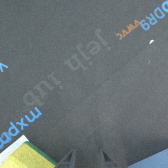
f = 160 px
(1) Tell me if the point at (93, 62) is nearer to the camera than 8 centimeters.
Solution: No.
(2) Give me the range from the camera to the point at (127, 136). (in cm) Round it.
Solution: Roughly 15 centimeters.
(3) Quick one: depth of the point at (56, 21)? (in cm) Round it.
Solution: Roughly 16 centimeters.
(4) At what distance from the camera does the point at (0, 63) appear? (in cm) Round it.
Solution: Roughly 16 centimeters.
